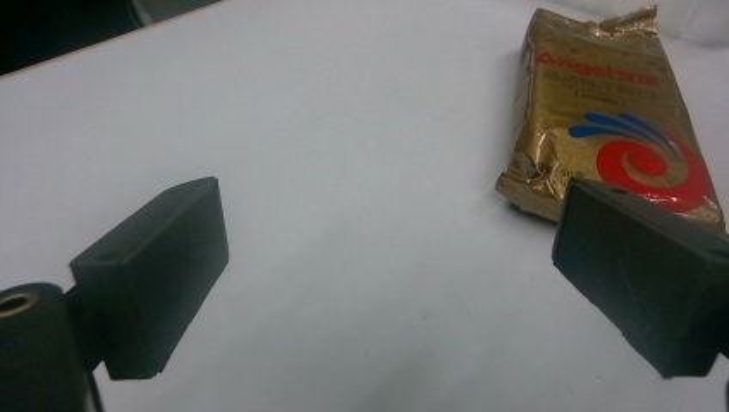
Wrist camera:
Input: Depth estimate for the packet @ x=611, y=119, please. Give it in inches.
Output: about 7.1in
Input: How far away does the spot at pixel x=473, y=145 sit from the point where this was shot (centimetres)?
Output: about 21.5cm
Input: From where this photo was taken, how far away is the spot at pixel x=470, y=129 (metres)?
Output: about 0.225m
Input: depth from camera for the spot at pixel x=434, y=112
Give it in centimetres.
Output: about 24.0cm
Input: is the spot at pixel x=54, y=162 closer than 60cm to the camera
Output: yep
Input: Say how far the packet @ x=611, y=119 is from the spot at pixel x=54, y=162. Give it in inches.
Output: about 12.9in
